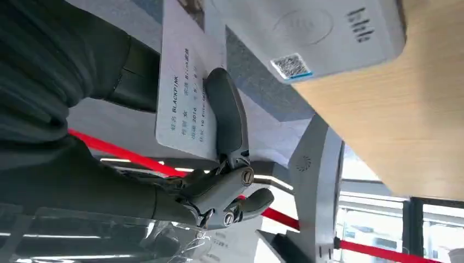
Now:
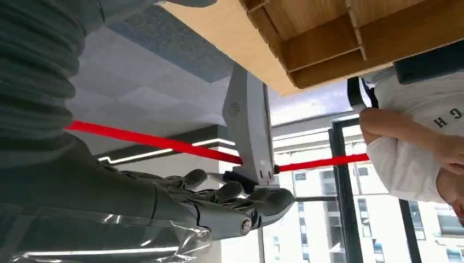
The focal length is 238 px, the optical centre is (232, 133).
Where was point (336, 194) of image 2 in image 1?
out of view
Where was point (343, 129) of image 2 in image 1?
[423, 206]
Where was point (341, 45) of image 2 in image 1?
out of view
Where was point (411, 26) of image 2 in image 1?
out of view
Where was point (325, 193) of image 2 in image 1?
out of view
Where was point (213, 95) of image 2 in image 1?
[279, 133]
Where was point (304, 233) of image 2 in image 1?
out of view
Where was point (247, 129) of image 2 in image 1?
[315, 192]
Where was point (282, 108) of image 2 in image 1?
[353, 164]
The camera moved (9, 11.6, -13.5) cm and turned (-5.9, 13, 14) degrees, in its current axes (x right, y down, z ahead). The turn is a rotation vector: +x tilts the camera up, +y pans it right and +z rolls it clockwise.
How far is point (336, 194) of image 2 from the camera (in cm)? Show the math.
In image 1: out of view, so can't triangulate
Estimated depth ≈ 329.4 cm
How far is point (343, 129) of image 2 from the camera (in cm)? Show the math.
In image 1: (423, 206)
Lens distortion: small
Corrected for the turn = (423, 206) rotated by (5.9, -13, -14) degrees = (352, 137)
Shift in x = 352 - 343 = 9 px, too small to triangulate
Estimated depth ≈ 338.8 cm
